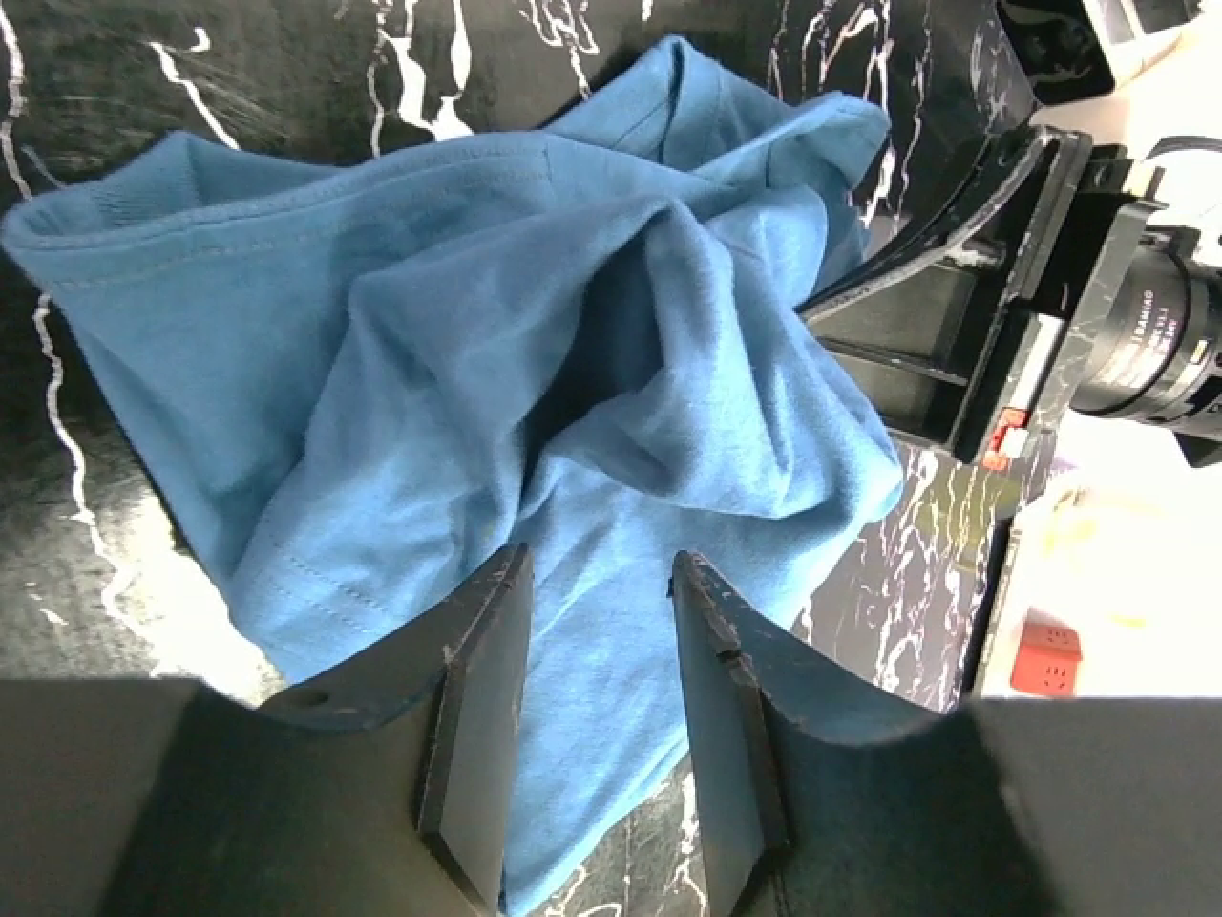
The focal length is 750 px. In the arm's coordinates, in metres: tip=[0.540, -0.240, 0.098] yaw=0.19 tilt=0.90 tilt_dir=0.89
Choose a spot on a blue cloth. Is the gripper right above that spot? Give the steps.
Blue cloth: at (392, 367)
Where the gripper would land: (497, 510)
Gap right in the image ~ -0.016 m
Gap up in the image ~ 0.034 m
Image right, in the arm's axes = (cos(yaw), sin(yaw)) = (cos(0.19), sin(0.19)) = (0.982, 0.189)
Image up, in the arm's axes = (-sin(yaw), cos(yaw)) = (-0.189, 0.982)
Move = gap right * image right + gap up * image up = -0.016 * (0.982, 0.189) + 0.034 * (-0.189, 0.982) = (-0.022, 0.030) m
Target = tip + move = (0.540, -0.240) + (-0.022, 0.030) = (0.518, -0.210) m
Length of the move = sqrt((-0.022)**2 + 0.030**2) = 0.037 m
Lined up (within 0.02 m)? 0.037 >= 0.02, so no
